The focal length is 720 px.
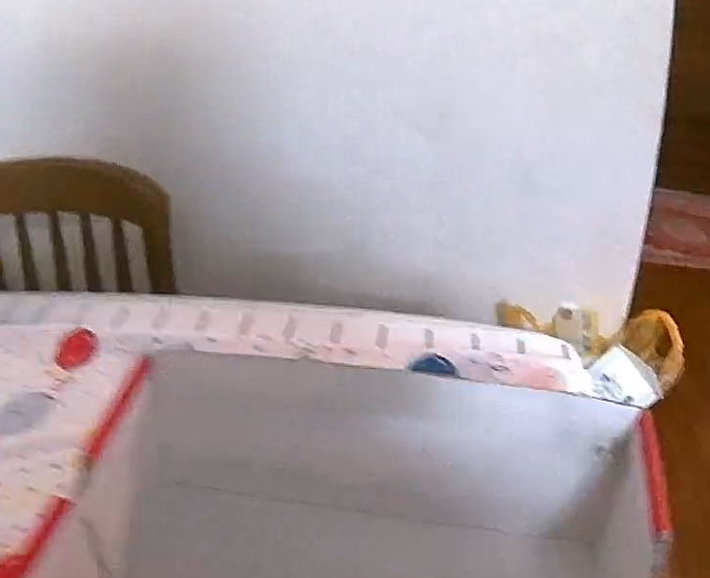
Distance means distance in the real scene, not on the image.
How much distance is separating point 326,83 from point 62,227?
479 millimetres

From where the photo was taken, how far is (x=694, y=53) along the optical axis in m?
2.445

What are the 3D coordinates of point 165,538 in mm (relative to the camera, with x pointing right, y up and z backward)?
(-110, -146, -398)

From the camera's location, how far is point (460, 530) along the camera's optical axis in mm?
409

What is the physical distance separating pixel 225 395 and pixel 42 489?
0.504ft

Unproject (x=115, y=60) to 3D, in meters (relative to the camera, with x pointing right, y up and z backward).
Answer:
(-0.386, 0.400, -1.144)

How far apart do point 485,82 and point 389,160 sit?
0.693 ft

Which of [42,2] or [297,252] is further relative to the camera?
[297,252]

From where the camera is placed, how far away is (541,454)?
0.379 metres

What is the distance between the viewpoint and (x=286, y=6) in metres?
1.090

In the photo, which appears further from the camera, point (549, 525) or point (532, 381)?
point (532, 381)

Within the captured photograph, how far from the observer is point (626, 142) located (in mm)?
1155

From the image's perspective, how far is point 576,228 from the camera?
1.244 m

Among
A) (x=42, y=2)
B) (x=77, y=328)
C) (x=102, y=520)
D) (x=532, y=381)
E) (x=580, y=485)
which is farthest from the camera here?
(x=42, y=2)

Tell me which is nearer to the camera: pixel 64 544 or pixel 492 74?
pixel 64 544

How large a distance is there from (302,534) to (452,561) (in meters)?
0.090

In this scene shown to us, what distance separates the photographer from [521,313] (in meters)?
1.320

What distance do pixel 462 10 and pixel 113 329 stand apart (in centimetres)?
77.5

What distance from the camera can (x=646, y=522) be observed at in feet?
0.981

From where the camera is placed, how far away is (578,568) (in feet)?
1.261

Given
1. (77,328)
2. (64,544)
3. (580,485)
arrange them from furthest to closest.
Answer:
1. (77,328)
2. (580,485)
3. (64,544)

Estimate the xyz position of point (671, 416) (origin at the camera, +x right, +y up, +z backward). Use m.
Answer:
(0.791, -0.277, -1.651)

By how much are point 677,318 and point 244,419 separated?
194.6 centimetres
